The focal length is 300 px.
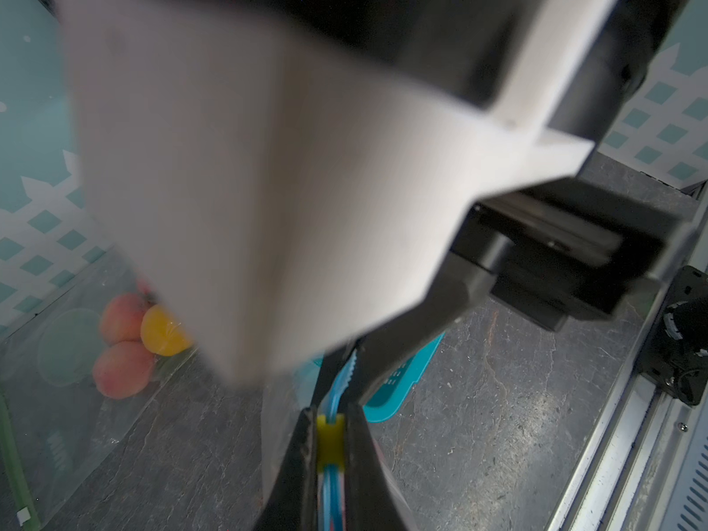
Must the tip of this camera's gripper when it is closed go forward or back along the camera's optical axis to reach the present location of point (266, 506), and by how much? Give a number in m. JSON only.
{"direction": "back", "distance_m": 0.035}

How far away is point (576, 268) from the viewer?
90mm

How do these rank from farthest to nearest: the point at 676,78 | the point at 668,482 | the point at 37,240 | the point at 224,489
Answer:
the point at 676,78 → the point at 37,240 → the point at 668,482 → the point at 224,489

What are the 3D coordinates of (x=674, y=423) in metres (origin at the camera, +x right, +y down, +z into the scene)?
(0.408, 0.190, 0.420)

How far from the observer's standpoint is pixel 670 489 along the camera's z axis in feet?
1.28

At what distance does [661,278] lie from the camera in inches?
2.80

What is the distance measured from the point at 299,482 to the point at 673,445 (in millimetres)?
558

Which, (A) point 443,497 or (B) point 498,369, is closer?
(A) point 443,497

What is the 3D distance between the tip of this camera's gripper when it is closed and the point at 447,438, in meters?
0.37

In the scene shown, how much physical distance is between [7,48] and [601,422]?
0.84 metres

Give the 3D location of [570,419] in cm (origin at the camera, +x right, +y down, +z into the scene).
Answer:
(28.0, 18.8, 41.7)

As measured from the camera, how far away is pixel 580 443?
0.41 meters

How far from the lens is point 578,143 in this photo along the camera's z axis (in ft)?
0.24

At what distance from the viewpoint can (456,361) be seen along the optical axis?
17.41 inches

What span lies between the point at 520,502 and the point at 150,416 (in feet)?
1.60

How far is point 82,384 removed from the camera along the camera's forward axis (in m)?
0.41

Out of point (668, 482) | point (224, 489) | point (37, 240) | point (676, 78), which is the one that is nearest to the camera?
point (224, 489)

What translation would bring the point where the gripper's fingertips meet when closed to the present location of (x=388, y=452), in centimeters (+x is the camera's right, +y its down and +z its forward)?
(5.0, 17.7, 29.7)

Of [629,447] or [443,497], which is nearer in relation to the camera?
[443,497]

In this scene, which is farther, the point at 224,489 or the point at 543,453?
the point at 543,453

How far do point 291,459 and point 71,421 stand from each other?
0.52 meters

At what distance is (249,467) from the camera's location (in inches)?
14.95

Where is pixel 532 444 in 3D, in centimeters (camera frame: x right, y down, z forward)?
(22.4, 21.3, 40.3)

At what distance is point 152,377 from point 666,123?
0.95 metres

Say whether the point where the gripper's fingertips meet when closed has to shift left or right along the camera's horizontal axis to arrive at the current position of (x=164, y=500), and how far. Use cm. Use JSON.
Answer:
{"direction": "left", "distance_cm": 23.0}

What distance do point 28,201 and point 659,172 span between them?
3.558ft

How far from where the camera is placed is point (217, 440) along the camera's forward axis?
390mm
